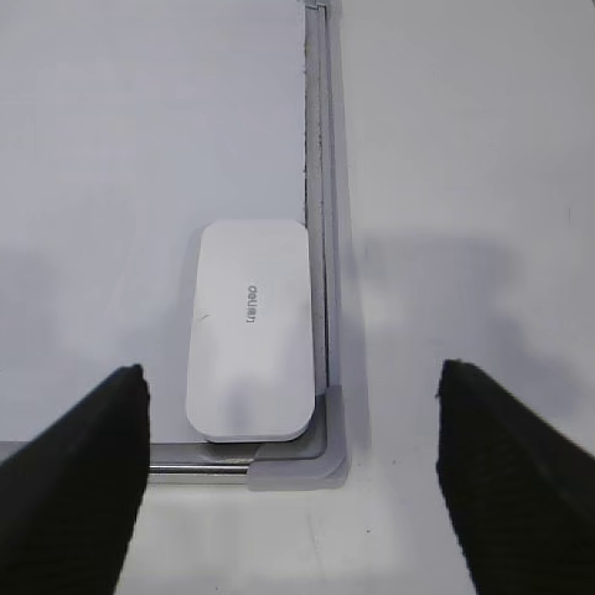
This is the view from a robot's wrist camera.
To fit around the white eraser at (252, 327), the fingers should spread 62 mm.
